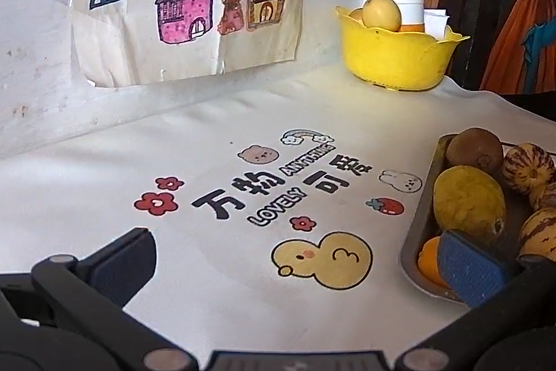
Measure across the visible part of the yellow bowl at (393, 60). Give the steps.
True size: about 16.4 cm
Opposite edges: (342, 43), (448, 63)
Apparent size = sqrt((448 - 342)^2 + (63 - 43)^2) = 108 px
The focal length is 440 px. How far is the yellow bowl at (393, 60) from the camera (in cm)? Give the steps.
Distance = focal length * true size / apparent size = 440 * 16.4 / 108 = 66.8 cm
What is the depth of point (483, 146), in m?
0.391
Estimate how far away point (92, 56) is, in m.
0.352
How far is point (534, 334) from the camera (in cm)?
6.0
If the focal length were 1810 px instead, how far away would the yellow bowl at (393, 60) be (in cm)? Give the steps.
Distance = focal length * true size / apparent size = 1810 * 16.4 / 108 = 274.9 cm
